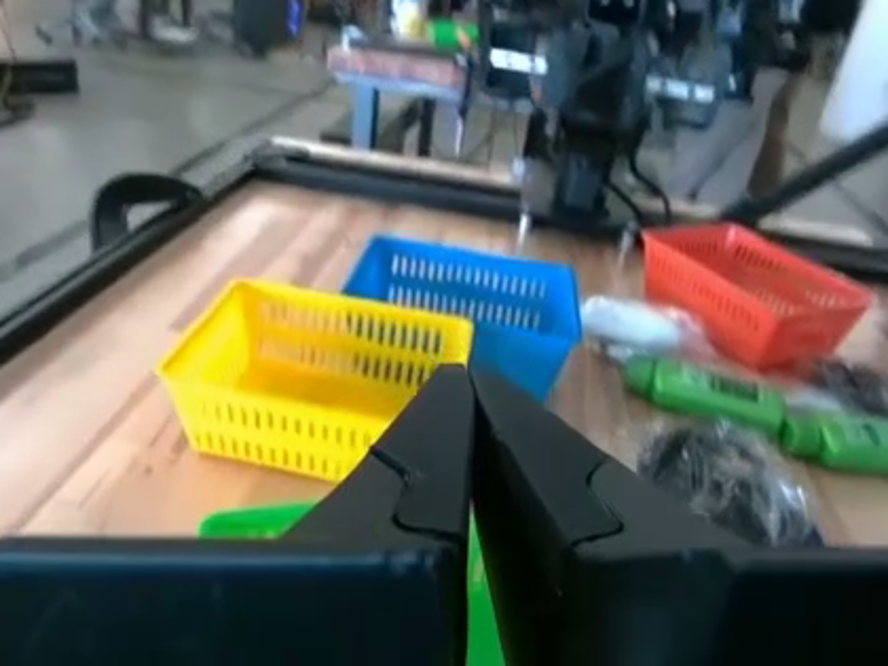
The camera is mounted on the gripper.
### How far apart are the jaw tips and the blue basket located at (514, 294) (inches)? Leave out the unit.
16.8

### Teleop check — nudging the hand 5 inches forward, would it still be short of the yellow basket located at (294, 371)? True or false?
true

### Give me the side offset to the green bottle located at (688, 390), measured from the fingertips. Use inches. Leave out the unit. Count left as positive.
-7.0

### Where is the yellow basket located at (294, 371) left-right relative to the gripper fingers, and how far (inches)? Leave out the unit. Use signs: + is left.
3.3

